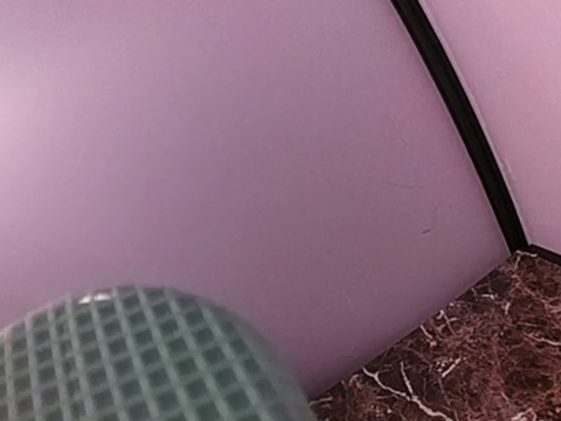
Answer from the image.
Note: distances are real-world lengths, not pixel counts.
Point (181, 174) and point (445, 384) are 48.1cm apart.
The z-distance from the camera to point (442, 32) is 67.5cm.
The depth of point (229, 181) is 69.0cm.
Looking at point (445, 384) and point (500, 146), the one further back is point (500, 146).
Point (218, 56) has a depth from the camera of 65.6cm.
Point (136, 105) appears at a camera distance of 64.4cm.
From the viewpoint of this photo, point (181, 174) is 67.4cm away.
